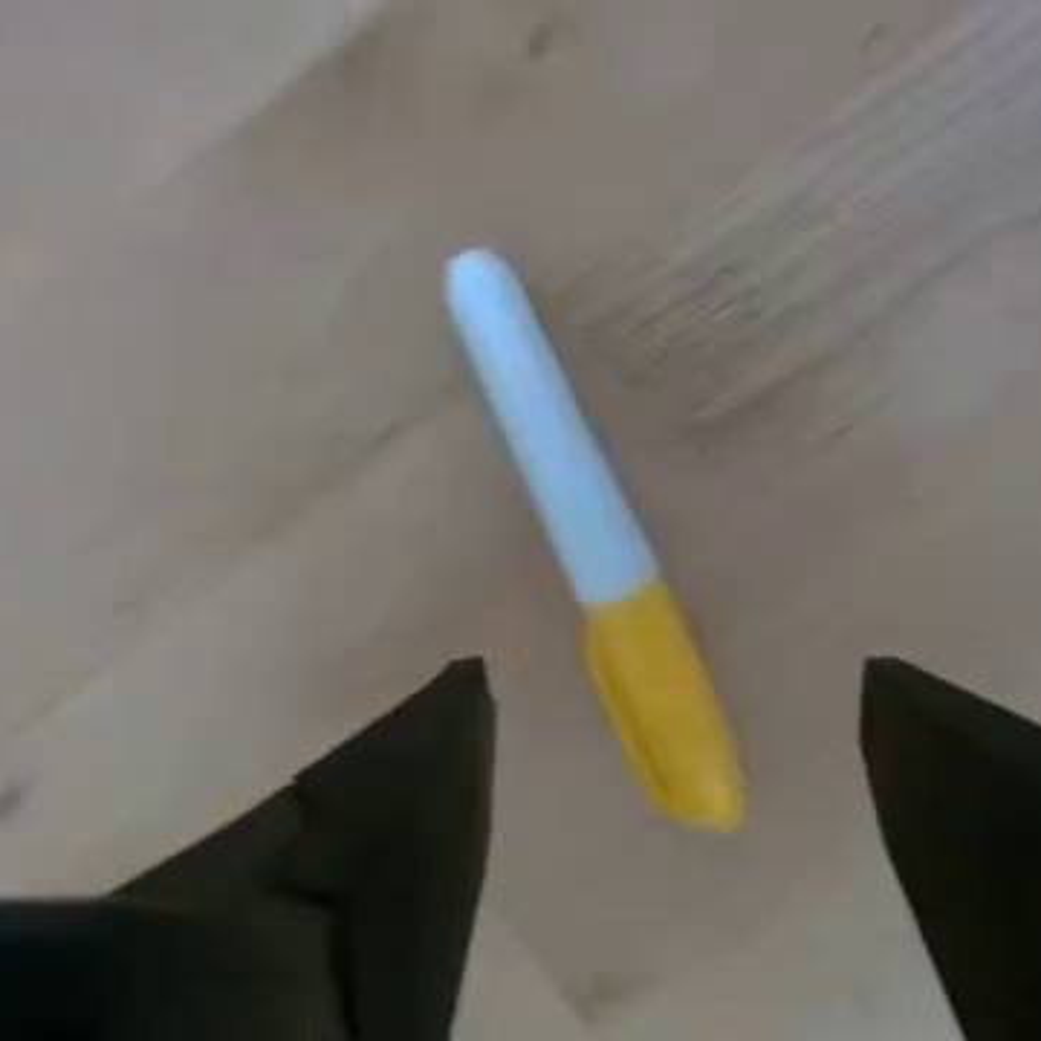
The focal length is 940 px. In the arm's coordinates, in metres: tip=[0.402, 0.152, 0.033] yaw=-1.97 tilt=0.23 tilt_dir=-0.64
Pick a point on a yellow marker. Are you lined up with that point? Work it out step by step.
Yellow marker: at (591, 542)
Spot straight below the gripper: (646, 646)
Offset right in the picture ≈ -0.007 m
Offset up in the picture ≈ 0.014 m
Picture right, in the arm's axes = (cos(yaw), sin(yaw)) = (cos(-1.97), sin(-1.97)) = (-0.389, -0.921)
Picture up, in the arm's axes = (-sin(yaw), cos(yaw)) = (0.921, -0.389)
Move = offset right · picture right + offset up · picture up = -0.007 · (-0.389, -0.921) + 0.014 · (0.921, -0.389) = (0.016, 0.001) m
New position = tip + move = (0.402, 0.152) + (0.016, 0.001) = (0.418, 0.153) m
Distance to move = √(0.016² + 0.001²) = 0.016 m
Lined up (within 0.02 m)? 0.016 < 0.02, so yes
